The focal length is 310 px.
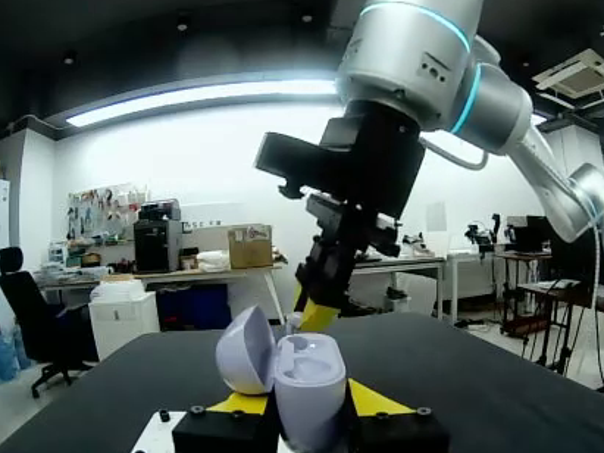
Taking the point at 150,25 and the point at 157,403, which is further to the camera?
the point at 150,25

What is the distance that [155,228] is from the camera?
2531 mm

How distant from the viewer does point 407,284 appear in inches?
117.80

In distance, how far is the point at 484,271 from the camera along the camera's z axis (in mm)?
3237

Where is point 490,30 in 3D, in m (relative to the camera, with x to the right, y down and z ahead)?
(1.967, -2.230, 2.414)

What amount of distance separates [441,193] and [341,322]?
303.2 centimetres

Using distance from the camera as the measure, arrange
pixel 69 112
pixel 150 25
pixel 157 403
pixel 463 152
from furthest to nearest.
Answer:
pixel 463 152
pixel 69 112
pixel 150 25
pixel 157 403

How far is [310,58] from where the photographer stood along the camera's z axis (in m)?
2.993

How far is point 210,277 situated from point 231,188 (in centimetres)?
104.5

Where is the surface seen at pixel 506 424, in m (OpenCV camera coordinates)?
(0.205, 0.190, 0.212)

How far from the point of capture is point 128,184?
3019 millimetres

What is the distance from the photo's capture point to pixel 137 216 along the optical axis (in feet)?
9.794

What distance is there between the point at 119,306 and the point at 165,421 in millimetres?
1961

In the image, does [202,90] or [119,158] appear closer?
[202,90]

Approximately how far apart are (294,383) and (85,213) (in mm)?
3822

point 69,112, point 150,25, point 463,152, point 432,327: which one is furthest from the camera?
point 463,152

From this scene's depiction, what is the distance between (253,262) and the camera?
2.466 metres

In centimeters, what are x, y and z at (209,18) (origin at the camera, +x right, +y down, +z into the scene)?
(-91.3, -207.1, 245.5)

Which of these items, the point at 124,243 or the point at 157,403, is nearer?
the point at 157,403

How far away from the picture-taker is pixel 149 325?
1.993 meters

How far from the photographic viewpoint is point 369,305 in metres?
3.190

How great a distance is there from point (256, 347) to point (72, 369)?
9.087ft

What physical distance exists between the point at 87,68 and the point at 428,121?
3.820 meters
